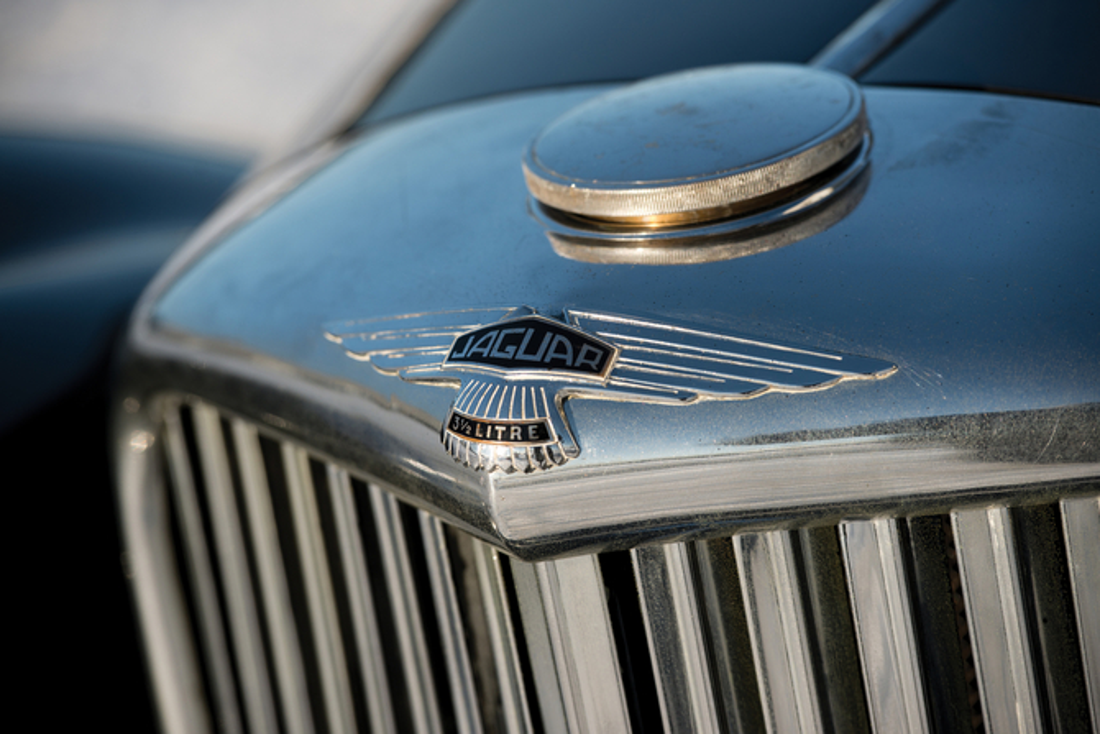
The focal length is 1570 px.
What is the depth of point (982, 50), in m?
0.423
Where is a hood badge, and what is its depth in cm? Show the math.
Location: (567, 367)
Endpoints: (330, 337), (892, 371)
Span in pixels = √((892 - 330)² + (371 - 337)²) = 563 px
Actual span ≈ 12.2 cm
Depth = focal length × actual span / span in pixels = 1570 × 12.2 / 563 = 34.0 cm
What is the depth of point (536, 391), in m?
0.339
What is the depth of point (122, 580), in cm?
47.8
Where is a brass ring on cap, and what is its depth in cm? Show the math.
Location: (695, 143)
Endpoints: (527, 176), (866, 114)
Span in pixels = √((866 - 527)² + (176 - 114)²) = 345 px
Actual span ≈ 8.2 cm
Depth = focal length × actual span / span in pixels = 1570 × 8.2 / 345 = 37.3 cm
